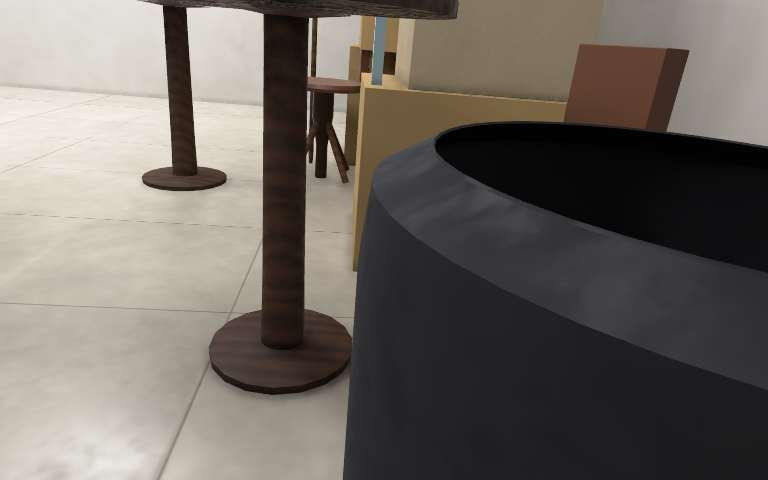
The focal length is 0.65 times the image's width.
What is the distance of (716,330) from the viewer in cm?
15.5

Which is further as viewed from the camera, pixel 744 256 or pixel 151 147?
pixel 151 147

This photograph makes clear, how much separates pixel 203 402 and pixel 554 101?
118.3cm

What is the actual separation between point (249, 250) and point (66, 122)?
2.385m

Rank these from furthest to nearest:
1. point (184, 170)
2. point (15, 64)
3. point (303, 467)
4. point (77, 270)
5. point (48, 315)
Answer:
point (15, 64)
point (184, 170)
point (77, 270)
point (48, 315)
point (303, 467)

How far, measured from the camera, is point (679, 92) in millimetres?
1469

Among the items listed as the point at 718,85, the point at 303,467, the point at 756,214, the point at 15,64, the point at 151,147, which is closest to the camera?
the point at 756,214

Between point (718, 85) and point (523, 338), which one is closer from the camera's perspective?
point (523, 338)

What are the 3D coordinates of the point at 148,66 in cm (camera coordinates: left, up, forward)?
(204.7, 150.8, 441.0)

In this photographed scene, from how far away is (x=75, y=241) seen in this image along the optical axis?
1603mm

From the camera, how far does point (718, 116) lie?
130.9 centimetres

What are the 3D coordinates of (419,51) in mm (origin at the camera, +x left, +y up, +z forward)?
(-96, 509, 1370)

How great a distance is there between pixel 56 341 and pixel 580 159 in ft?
3.739

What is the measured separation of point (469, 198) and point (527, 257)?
0.051 m

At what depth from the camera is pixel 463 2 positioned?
52.38 inches

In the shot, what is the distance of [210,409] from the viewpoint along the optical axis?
962 millimetres

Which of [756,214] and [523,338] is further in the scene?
[756,214]

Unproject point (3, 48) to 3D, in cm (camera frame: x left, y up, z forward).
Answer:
(321.8, 162.0, 429.1)

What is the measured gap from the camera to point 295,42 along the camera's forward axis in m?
0.887

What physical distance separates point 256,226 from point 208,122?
2.119 m

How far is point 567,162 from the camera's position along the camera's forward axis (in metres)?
0.526

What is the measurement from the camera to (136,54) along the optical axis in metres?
4.368

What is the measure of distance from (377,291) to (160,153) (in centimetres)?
276.7
